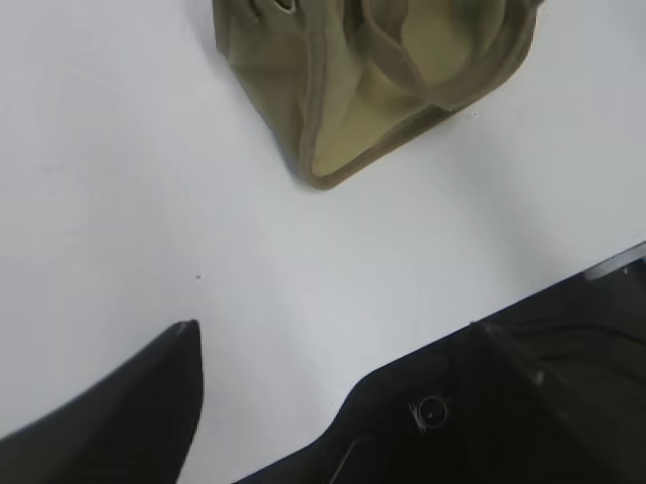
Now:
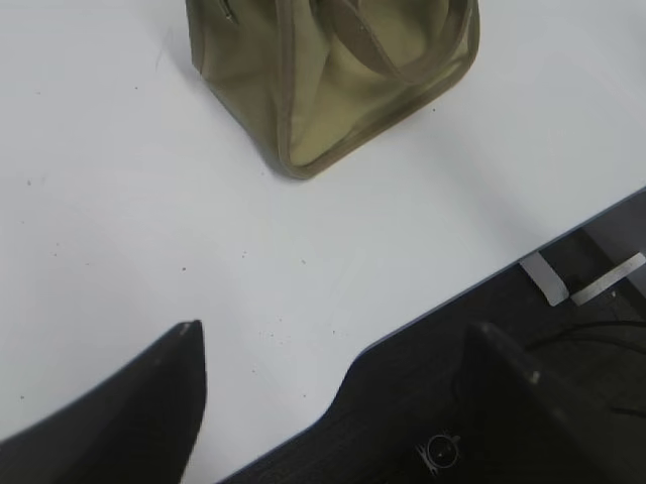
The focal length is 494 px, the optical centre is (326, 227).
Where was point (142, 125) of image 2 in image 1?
[162, 112]
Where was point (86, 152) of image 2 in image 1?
[104, 140]
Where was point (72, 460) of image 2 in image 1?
on the gripper
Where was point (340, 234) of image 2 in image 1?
[357, 251]
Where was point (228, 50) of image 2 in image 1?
[254, 46]
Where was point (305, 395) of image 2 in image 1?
[307, 419]
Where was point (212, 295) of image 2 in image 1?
[224, 309]
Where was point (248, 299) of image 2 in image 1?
[260, 316]
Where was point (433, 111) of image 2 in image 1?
[471, 115]
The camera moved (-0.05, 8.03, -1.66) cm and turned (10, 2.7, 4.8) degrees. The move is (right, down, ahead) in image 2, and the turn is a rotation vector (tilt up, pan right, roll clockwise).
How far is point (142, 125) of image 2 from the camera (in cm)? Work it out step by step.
Match in image 1: (162, 112)
Lens distortion: small
With the camera's turn undone = (162, 112) rotated by (-10, -2.7, -4.8) degrees = (134, 214)
Parallax in y = 214 − 125 = 89 px
Pixels from centre = 214 − 227 = -13 px
Depth = (focal length × move down − pixels from centre × move ahead) ÷ parallax = (494 × 8.03 − (-13) × (-1.66)) ÷ 89 = (3966.82 − 21.58) ÷ 89 = 3945.24 ÷ 89 = 44.3 cm
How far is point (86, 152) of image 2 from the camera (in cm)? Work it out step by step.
Match in image 1: (104, 140)
Lens distortion: small
With the camera's turn undone = (104, 140) rotated by (-10, -2.7, -4.8) degrees = (75, 246)
Parallax in y = 246 − 152 = 94 px
Pixels from centre = 246 − 227 = 19 px
Depth = (focal length × move down − pixels from centre × move ahead) ÷ parallax = (494 × 8.03 − 19 × (-1.66)) ÷ 94 = (3966.82 − (-31.54)) ÷ 94 = 3998.36 ÷ 94 = 42.5 cm
